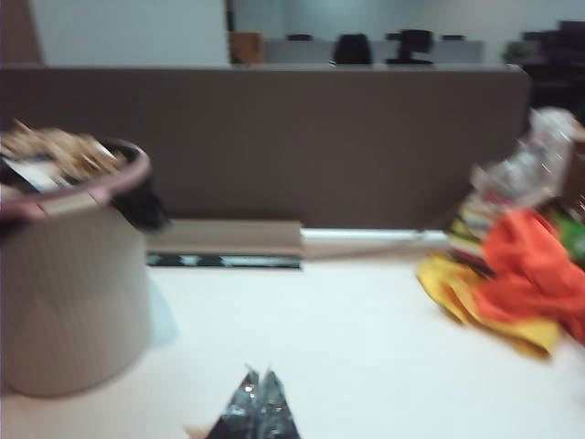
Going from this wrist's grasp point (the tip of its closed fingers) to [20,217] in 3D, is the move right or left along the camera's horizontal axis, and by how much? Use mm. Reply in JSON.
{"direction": "left", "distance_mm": 246}

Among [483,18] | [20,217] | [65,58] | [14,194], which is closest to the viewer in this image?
[20,217]

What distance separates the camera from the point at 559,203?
2.347 feet

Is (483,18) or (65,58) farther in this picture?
(483,18)

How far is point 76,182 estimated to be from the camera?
473mm

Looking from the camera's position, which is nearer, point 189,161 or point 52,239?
point 52,239

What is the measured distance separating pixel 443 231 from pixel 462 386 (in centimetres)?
40.6

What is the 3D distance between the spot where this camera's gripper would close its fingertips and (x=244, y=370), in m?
0.48

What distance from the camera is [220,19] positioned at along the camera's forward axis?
2.37m

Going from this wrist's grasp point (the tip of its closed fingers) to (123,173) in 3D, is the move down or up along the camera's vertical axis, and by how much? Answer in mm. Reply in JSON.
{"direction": "up", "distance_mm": 87}

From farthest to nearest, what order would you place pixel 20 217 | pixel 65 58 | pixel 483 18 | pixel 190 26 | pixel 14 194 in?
pixel 483 18 > pixel 190 26 > pixel 65 58 > pixel 14 194 > pixel 20 217

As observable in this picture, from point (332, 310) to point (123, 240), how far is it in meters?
0.34

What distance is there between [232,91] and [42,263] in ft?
1.52

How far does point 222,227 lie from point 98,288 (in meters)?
0.40

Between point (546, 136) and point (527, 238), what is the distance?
0.19 metres

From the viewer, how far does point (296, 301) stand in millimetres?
688

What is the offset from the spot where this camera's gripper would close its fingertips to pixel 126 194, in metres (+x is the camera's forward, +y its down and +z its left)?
(0.358, -0.063, 0.177)

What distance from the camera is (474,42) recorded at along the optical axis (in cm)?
415.2

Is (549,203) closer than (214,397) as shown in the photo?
No

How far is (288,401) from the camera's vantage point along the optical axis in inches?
19.73

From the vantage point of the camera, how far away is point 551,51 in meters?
2.88

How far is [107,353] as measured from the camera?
51.2cm

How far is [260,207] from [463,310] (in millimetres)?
432

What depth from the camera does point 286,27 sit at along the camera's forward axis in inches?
174.73

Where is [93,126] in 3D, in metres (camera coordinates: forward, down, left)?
(0.802, -0.176, 0.392)

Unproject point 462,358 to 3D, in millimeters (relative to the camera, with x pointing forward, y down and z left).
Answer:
(567, 191, -223)

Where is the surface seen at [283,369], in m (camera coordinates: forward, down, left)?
(0.548, 0.199, 0.018)
